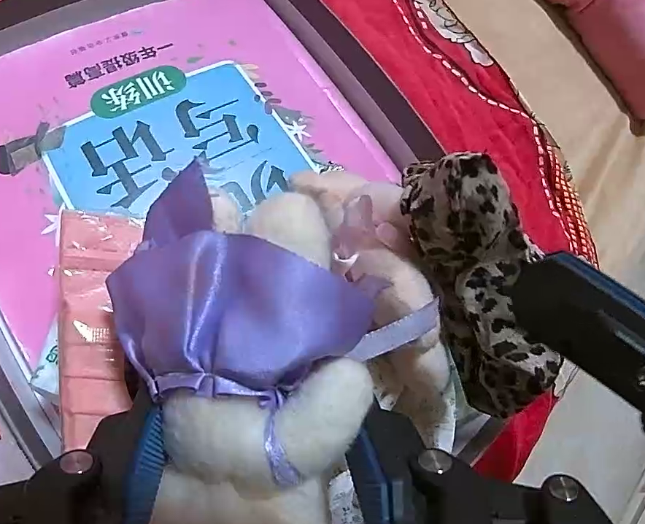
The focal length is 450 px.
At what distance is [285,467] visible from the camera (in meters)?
0.086

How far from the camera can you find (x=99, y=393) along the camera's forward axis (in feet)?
0.369

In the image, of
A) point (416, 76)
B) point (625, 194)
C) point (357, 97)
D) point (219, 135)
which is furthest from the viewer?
point (625, 194)

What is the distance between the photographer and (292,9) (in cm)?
24.5

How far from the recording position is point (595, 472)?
37.56 inches

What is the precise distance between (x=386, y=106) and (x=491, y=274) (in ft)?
0.460

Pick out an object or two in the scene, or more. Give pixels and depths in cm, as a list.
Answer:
- leopard-print scrunchie [474, 261]: 13.1 cm
- pink book [115, 93]: 19.3 cm
- purple satin bow [233, 305]: 8.6 cm
- cream plush toy [255, 487]: 8.8 cm
- pink packet [91, 305]: 11.8 cm

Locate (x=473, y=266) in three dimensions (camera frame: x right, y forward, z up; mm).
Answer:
(47, 132, -1)

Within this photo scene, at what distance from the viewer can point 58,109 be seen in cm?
17.8

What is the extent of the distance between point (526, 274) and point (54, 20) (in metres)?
0.244

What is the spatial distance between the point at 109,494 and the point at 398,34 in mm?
316

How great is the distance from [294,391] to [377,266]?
5.4 cm

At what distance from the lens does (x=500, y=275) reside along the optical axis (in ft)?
0.427

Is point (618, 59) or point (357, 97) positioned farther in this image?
point (618, 59)

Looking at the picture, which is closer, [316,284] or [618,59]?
[316,284]

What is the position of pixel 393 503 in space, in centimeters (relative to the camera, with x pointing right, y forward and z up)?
(1.4, 7.2, -4.3)

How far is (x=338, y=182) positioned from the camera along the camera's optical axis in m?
0.159

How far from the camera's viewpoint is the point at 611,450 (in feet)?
3.300
